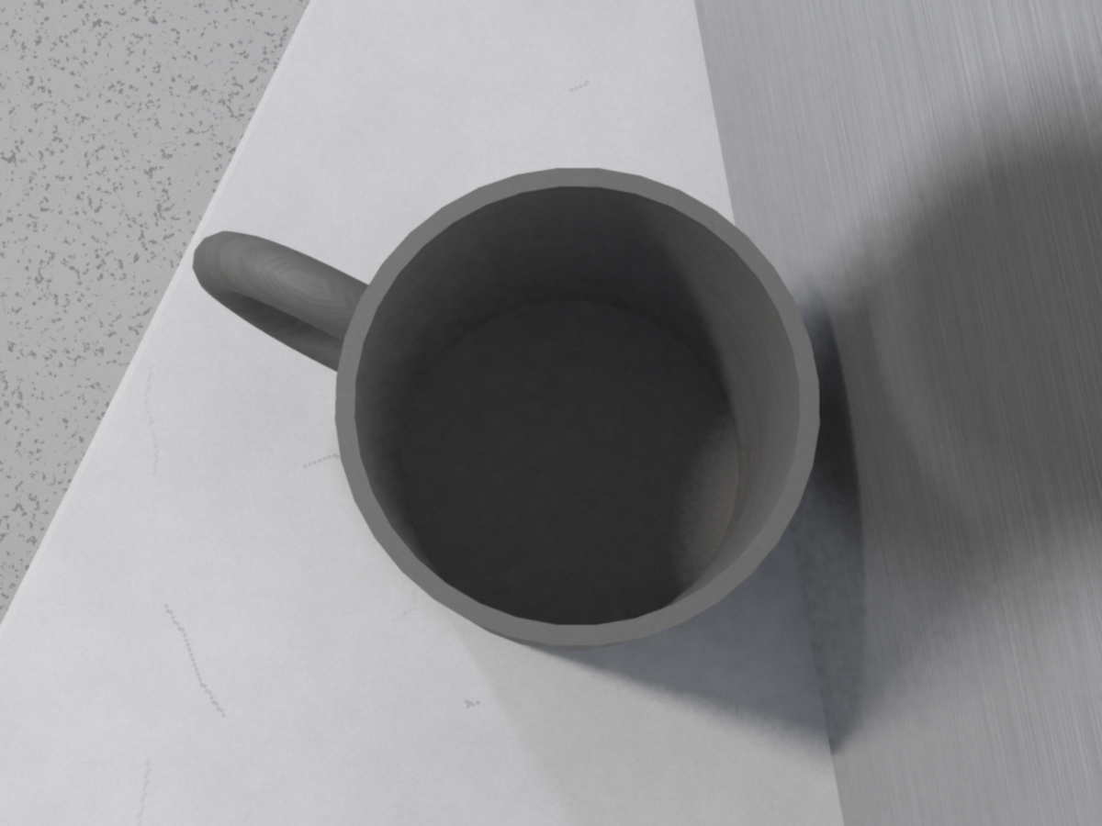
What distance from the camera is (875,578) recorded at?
25.4 cm

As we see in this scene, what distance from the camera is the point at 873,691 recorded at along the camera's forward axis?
10.59 inches

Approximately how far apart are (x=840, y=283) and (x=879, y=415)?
0.02 meters

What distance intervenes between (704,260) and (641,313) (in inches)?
2.43

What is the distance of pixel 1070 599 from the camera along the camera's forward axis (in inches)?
6.41

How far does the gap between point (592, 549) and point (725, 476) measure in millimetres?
31

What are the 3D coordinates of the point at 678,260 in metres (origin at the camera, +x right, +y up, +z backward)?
(0.022, 0.026, -0.277)

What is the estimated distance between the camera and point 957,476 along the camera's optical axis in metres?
0.20

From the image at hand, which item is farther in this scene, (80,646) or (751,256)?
(80,646)

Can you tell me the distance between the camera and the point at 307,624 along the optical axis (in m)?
0.33

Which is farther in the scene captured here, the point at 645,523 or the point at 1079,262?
the point at 645,523

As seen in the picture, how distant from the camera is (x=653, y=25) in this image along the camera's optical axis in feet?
1.13

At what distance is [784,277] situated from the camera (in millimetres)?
291

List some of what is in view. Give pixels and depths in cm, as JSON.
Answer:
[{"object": "mug", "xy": [556, 399], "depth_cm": 32.8}]

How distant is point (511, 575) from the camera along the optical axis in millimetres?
322

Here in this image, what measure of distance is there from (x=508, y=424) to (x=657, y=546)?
0.04 meters

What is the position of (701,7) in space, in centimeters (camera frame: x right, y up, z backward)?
(3.1, 8.4, -33.7)

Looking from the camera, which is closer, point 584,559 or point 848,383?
point 848,383
